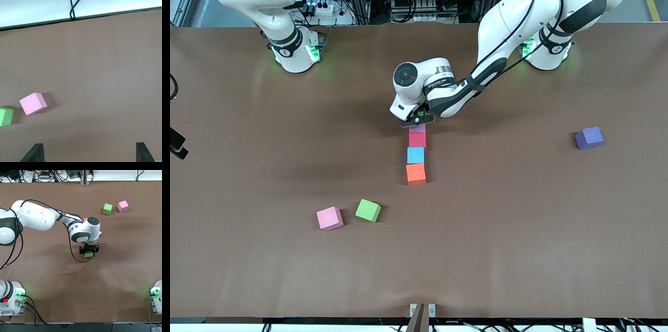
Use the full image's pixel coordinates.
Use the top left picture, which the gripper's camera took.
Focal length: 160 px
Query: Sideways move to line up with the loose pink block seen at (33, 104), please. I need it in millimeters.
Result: Just about 224 millimeters to the left.
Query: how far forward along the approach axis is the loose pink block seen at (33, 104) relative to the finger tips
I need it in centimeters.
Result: Approximately 38.7 centimeters.
